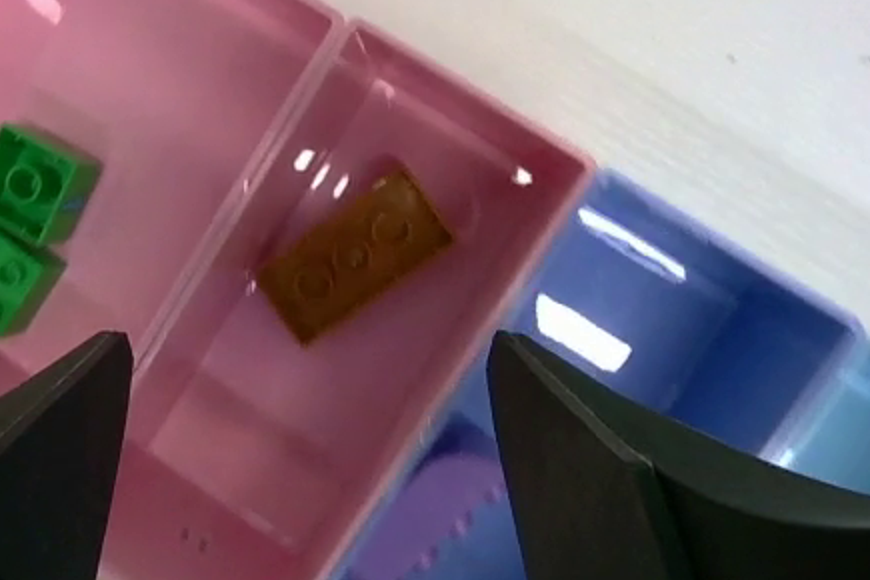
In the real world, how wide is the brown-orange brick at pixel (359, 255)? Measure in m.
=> 0.030 meters.
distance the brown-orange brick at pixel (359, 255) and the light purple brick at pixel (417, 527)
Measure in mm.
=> 88 millimeters.
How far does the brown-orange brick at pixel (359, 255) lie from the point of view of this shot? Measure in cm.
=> 26.4 centimeters.
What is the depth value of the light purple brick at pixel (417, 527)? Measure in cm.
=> 24.1 centimeters.
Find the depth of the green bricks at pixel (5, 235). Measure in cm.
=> 27.5 centimeters.
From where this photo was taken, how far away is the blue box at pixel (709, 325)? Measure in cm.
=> 25.7 centimeters.
